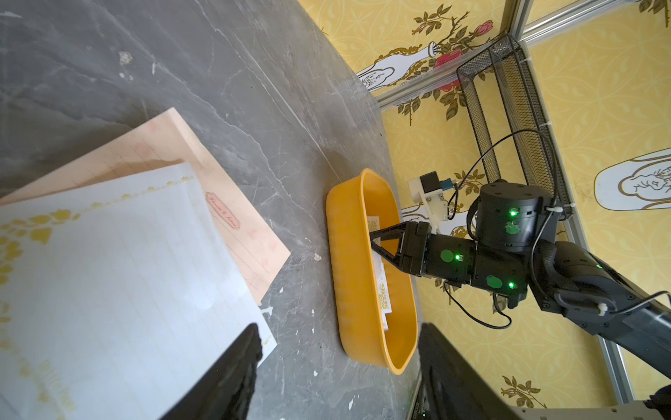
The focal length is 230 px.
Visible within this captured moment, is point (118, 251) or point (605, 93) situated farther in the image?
point (605, 93)

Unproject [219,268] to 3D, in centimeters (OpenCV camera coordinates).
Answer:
(-8.0, 4.1, 15.8)

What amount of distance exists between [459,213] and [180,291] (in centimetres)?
74.4

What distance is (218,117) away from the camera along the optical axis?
205 mm

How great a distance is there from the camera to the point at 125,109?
14.5cm

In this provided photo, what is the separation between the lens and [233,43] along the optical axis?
0.241m

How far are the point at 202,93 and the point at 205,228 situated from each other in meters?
0.112

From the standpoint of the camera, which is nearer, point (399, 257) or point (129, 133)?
point (129, 133)

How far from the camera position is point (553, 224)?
20.6 cm

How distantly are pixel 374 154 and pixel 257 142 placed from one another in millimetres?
408

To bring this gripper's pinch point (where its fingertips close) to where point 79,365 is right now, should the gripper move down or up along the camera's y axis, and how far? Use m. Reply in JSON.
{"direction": "down", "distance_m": 0.017}

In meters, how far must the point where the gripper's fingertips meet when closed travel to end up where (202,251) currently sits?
0.106

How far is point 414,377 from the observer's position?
50.6 centimetres

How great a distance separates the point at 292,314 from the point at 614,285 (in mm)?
289

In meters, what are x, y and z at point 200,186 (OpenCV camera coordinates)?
(-0.091, -0.011, 0.156)

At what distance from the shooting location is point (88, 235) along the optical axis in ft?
0.364

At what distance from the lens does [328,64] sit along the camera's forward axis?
0.456 m

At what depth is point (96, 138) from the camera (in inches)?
5.11

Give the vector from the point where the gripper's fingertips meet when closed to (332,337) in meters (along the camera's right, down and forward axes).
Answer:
(-0.005, 0.099, 0.185)

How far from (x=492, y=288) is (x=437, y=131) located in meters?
0.615

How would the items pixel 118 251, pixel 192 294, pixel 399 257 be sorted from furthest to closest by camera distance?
pixel 399 257 → pixel 192 294 → pixel 118 251

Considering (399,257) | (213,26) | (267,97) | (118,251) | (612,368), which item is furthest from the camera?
(612,368)

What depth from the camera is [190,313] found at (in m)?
0.139

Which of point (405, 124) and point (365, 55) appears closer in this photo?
point (365, 55)

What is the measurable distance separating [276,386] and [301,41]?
0.427 meters

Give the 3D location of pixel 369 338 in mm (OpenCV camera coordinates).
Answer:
(35, 139, 257)

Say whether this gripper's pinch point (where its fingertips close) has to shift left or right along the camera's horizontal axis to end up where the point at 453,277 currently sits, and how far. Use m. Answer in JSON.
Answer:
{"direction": "right", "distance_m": 0.129}
